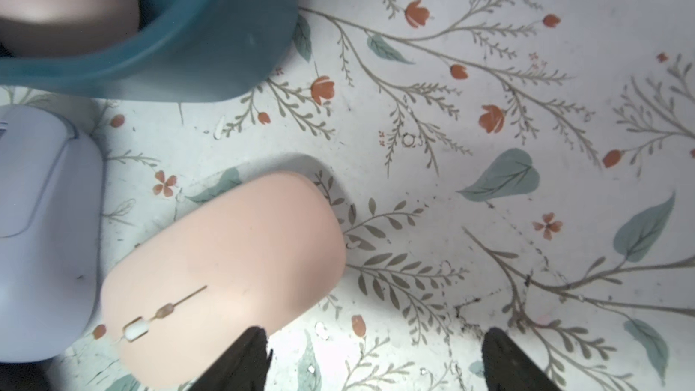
From the end effector fingertips to the loose peach mouse at [234, 269] it is 6.2 centimeters.
Lining my fingers up with the teal box at [216, 43] takes a sideways move of 5.0 centimeters left.
As far as I can tell, the teal box at [216, 43] is 8.8 centimeters from the camera.
Viewed through the wrist-mounted camera, the teal box at [216, 43] is displaced vertically from the gripper's boresight by 8.4 centimeters up.
